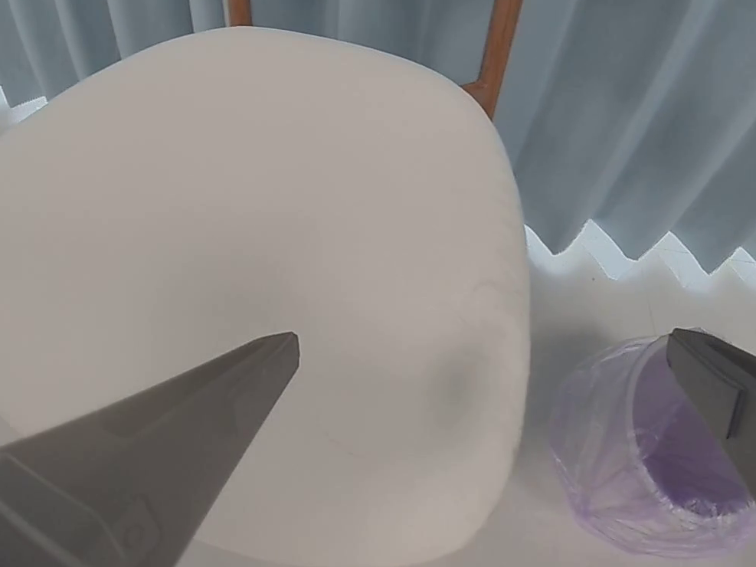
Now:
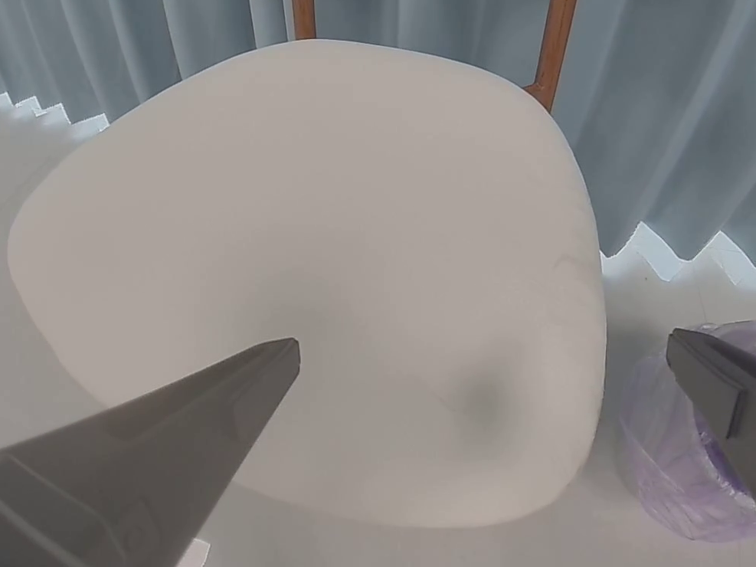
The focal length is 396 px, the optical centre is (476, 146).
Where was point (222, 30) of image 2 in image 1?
[162, 12]
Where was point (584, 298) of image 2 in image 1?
[506, 321]
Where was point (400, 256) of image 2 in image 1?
[308, 270]
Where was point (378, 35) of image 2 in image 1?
[318, 24]
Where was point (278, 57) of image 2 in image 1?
[212, 43]
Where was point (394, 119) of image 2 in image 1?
[318, 117]
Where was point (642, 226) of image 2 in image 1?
[590, 223]
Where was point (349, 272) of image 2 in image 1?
[253, 287]
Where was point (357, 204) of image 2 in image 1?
[267, 211]
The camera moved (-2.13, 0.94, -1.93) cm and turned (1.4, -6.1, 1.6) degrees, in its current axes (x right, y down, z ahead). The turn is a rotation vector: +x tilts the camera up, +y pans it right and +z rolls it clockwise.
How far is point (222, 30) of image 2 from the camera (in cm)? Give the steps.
Same point in image 1: (162, 12)
Lens distortion: too large to triangulate
Depth by eye ≈ 57.4 cm
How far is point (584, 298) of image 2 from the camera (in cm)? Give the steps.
Same point in image 1: (506, 321)
Lens distortion: too large to triangulate
Depth by eye ≈ 20.6 cm
